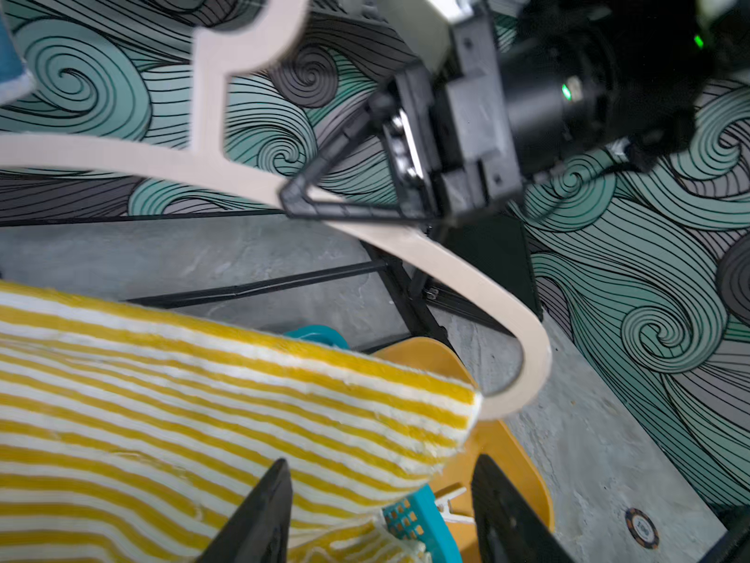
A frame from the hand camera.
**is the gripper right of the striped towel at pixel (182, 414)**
yes

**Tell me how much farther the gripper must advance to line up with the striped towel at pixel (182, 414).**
74 millimeters

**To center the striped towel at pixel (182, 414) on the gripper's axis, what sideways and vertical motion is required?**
left by 119 millimeters and down by 60 millimeters

